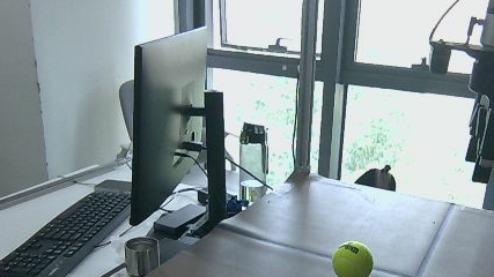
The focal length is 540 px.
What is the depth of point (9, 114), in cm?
218.0
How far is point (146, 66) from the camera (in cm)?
90.4
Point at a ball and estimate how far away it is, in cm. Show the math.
Location: (352, 261)
Endpoints: (332, 261), (373, 261)
Span in the image = 373 - 332 = 41 px
Physical span: about 6.5 cm
Depth = focal length * physical span / span in the image = 540 * 6.5 / 41 = 85.6 cm
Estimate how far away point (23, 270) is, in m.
1.020
